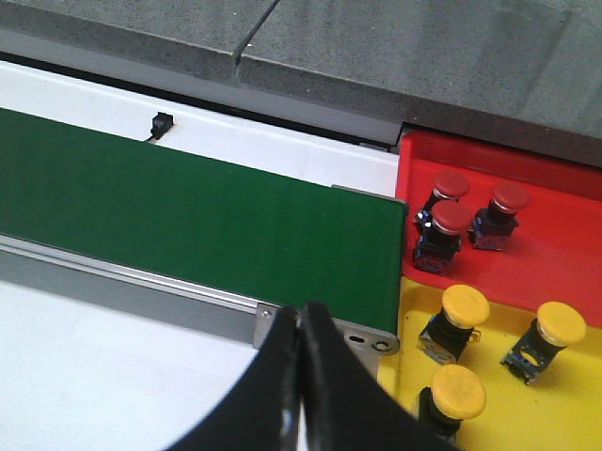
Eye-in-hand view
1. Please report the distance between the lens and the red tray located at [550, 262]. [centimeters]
51.4
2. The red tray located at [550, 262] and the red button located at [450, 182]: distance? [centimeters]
15.6
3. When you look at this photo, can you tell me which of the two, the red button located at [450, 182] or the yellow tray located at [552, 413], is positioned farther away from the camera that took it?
red button
